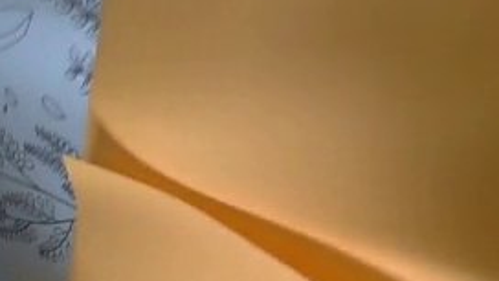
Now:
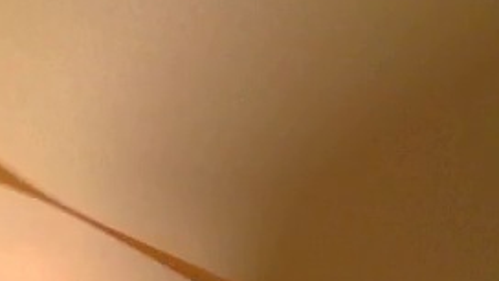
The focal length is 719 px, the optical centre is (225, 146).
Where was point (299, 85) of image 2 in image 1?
[418, 99]
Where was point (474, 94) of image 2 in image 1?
out of view
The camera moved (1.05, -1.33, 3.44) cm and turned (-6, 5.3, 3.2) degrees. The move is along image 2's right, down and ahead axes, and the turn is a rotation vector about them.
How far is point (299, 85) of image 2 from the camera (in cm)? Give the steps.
Match in image 1: (418, 99)
Lens distortion: small
With the camera's turn undone = (418, 99) rotated by (6, -5.3, -3.2) degrees = (345, 15)
Disparity in y = 15 − 85 = -70 px
Pixels from centre = 15 − 146 = -131 px
Depth = (focal length × move down − pixels from centre × move ahead) / disparity = (719 × (-1.33) − (-131) × 3.44) / (-70) = (-956.27 − (-450.64)) / (-70) = -505.63 / (-70) = 7.2 cm
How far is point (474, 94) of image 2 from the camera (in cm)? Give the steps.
Match in image 1: out of view, so can't triangulate
Depth by eye ≈ 6.6 cm
